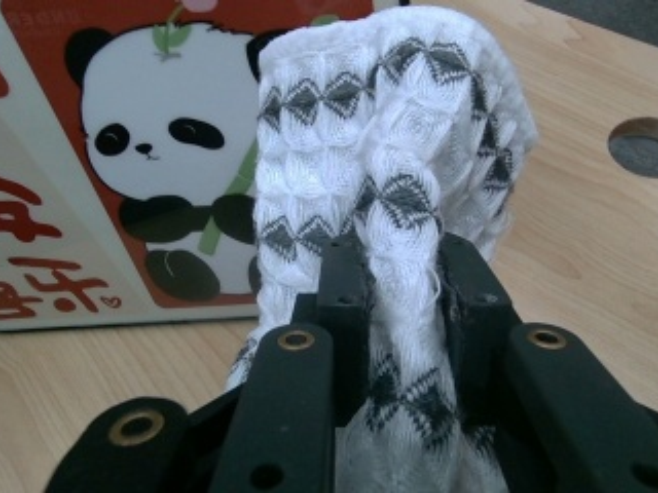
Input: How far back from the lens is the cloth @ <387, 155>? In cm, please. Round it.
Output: 9cm
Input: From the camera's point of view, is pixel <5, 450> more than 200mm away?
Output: yes
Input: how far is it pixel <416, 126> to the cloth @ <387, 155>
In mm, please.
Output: 9mm
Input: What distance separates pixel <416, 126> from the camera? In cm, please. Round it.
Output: 9cm
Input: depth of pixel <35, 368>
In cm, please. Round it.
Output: 29cm
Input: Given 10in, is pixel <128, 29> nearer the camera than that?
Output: yes
